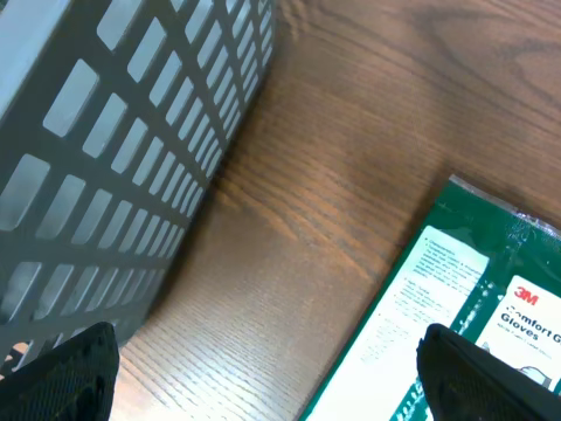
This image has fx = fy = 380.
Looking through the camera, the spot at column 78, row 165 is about 148 mm away.
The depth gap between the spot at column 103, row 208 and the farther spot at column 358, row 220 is 161 mm.
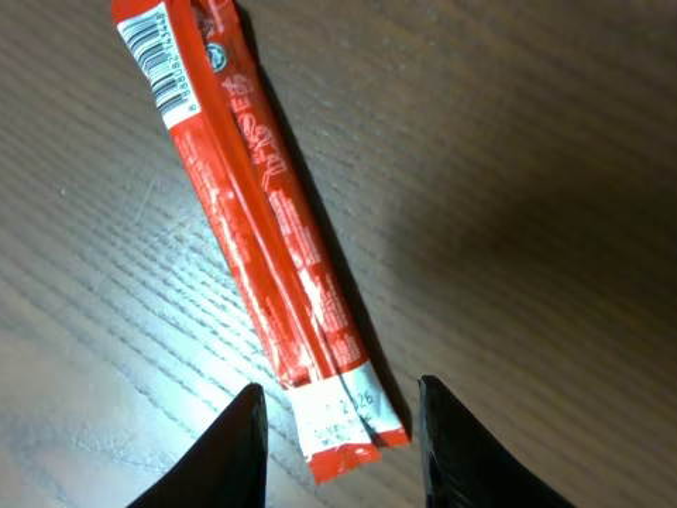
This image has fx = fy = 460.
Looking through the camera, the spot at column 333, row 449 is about 140 mm away.
